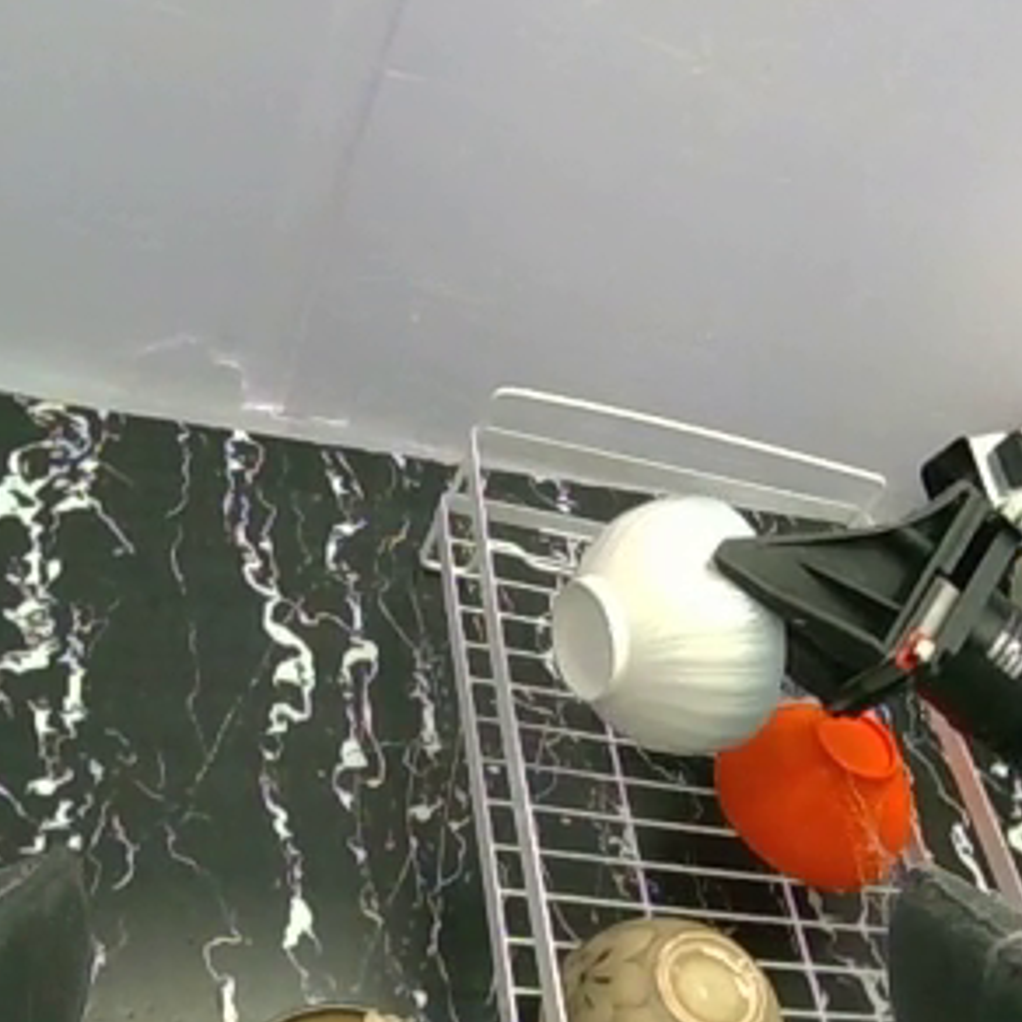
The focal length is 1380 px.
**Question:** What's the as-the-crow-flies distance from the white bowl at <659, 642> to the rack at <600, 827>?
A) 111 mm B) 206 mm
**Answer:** B)

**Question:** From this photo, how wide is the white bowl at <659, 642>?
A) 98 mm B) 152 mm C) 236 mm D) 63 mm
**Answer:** A)

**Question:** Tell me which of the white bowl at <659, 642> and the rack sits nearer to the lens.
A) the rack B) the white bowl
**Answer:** B)

